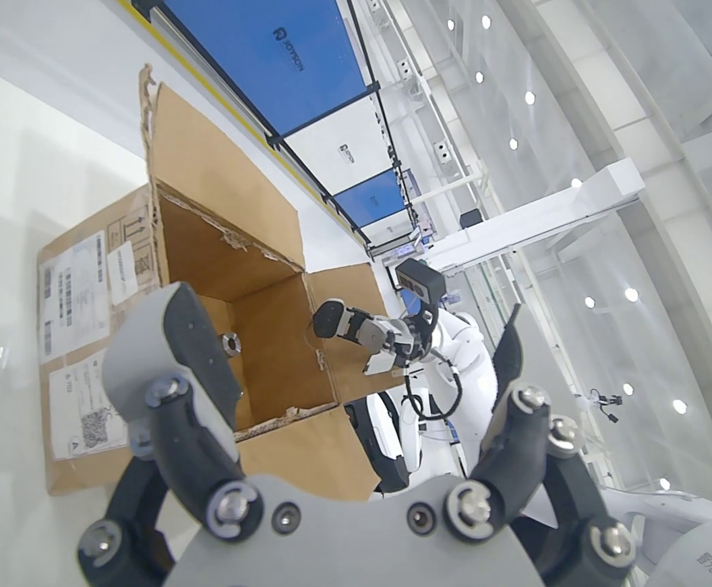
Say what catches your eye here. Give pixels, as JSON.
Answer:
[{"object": "round metal socket", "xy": [230, 344]}]

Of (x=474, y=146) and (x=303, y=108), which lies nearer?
(x=303, y=108)

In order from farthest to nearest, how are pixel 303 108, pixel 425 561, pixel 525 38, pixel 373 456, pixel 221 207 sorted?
pixel 525 38
pixel 303 108
pixel 373 456
pixel 221 207
pixel 425 561

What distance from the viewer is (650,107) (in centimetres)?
387.3

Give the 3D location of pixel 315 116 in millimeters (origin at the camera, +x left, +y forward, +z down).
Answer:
(371, 2937, -1642)

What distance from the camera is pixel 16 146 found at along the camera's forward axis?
318mm

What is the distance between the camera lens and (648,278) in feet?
14.780

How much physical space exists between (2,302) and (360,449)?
43.7 cm

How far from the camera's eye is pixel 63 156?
371mm

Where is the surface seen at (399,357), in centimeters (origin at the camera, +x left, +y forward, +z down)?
(-5.9, 43.6, 8.6)

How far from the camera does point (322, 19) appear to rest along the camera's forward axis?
2094 mm

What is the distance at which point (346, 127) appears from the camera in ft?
10.341

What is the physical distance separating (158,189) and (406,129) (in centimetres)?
670.9

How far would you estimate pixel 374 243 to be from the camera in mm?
6105

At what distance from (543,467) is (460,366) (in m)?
0.480

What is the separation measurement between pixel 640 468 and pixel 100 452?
7.549 m

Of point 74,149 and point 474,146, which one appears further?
point 474,146

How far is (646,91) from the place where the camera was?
3824 millimetres
